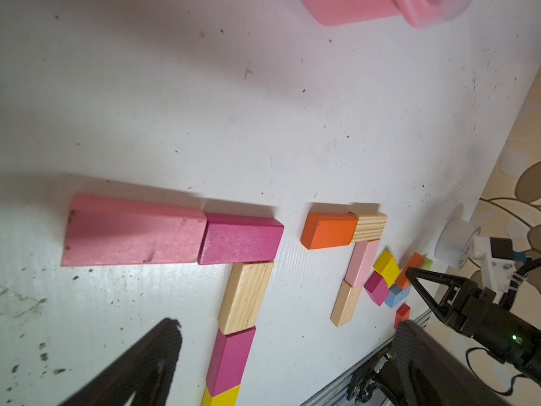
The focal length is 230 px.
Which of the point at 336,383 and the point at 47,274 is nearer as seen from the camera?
the point at 47,274

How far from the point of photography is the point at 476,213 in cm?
57.1

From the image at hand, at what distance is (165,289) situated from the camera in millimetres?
156

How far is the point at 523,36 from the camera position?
33.5cm

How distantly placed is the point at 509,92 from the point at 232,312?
587 mm

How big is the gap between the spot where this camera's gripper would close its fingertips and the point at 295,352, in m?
0.223

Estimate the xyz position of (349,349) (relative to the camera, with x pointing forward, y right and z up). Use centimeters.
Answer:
(37.7, 13.6, -23.4)

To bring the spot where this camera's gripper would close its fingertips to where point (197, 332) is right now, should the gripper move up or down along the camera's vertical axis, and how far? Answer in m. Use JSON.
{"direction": "down", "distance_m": 0.045}

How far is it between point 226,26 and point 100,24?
55 millimetres

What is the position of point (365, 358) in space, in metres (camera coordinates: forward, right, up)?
(0.443, 0.193, -0.295)

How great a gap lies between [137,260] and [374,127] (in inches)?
8.48

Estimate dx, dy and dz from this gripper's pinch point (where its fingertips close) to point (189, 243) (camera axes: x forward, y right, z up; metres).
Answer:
(0.042, -0.055, 0.028)

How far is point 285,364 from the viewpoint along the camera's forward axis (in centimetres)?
27.6

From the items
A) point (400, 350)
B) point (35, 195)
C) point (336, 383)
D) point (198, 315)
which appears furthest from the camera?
point (336, 383)

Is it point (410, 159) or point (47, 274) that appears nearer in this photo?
point (47, 274)

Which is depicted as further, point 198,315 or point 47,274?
point 198,315

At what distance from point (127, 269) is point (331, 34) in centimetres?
19.2

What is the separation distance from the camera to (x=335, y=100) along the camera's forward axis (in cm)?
17.6

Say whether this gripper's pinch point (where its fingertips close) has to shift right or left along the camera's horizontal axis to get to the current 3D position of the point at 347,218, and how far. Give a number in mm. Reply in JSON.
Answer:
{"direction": "right", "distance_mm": 68}

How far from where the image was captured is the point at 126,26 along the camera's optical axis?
4.05 inches

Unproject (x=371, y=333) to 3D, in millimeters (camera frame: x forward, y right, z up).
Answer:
(412, 191, -230)

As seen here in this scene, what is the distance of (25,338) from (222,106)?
0.151 meters

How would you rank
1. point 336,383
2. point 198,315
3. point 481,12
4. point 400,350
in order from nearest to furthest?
point 400,350
point 198,315
point 481,12
point 336,383

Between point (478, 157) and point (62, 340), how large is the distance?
2.040 feet

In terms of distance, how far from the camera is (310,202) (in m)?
0.202

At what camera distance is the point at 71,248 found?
0.108 m

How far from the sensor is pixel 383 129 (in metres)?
0.222
